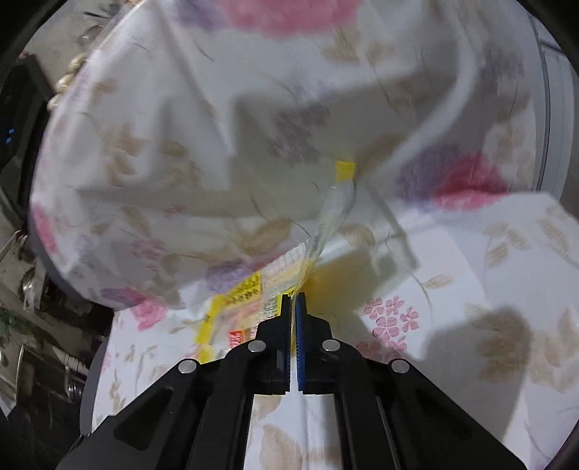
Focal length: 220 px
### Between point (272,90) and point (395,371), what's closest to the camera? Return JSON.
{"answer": "point (395,371)"}

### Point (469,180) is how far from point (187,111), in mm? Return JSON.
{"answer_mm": 263}

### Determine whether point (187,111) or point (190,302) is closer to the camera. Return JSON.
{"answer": "point (187,111)"}

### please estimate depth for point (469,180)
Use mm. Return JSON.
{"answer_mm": 164}

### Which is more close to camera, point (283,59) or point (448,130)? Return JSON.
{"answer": "point (283,59)"}

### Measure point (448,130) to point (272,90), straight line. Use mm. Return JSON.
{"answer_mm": 146}

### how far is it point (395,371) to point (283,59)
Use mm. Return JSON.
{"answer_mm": 184}

